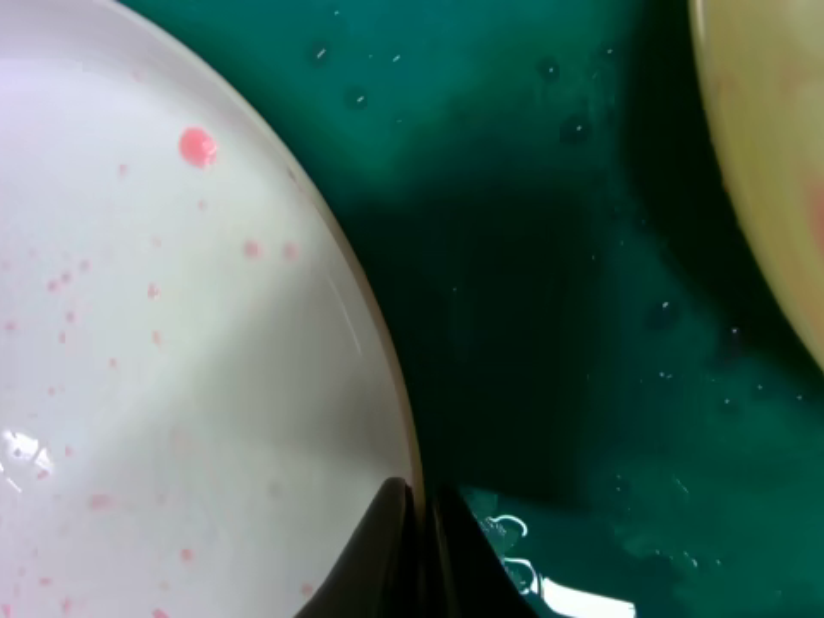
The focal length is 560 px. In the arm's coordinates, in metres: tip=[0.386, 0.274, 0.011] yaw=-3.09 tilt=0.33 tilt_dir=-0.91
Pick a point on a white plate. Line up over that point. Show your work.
White plate: at (165, 383)
Where the gripper would land: (429, 477)
Offset right in the picture ≈ -0.056 m
Offset up in the picture ≈ 0.016 m
Picture right, in the arm's axes = (cos(yaw), sin(yaw)) = (cos(-3.09), sin(-3.09)) = (-0.999, -0.052)
Picture up, in the arm's axes = (-sin(yaw), cos(yaw)) = (0.052, -0.999)
Move = offset right × picture right + offset up × picture up = -0.056 × (-0.999, -0.052) + 0.016 × (0.052, -0.999) = (0.057, -0.013) m
Target = tip + move = (0.386, 0.274) + (0.057, -0.013) = (0.443, 0.261) m
Length of the move = √(0.057² + (-0.013)²) = 0.058 m
Lined up already (within 0.02 m)? 0.058 ≥ 0.02, so no
